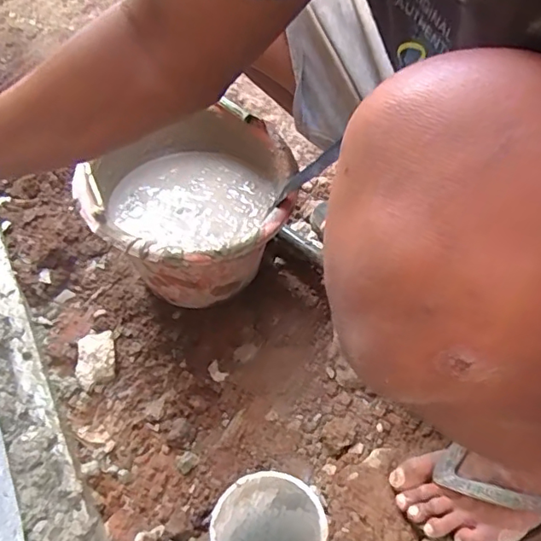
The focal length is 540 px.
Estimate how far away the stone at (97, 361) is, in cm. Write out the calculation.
Edge pixels: (90, 333), (90, 390)
Real size ≈ 7.8 cm
Size in pixels = 390 - 333 = 57 px
Depth = focal length · real size / size in pixels = 540 · 7.8 / 57 = 73.9 cm
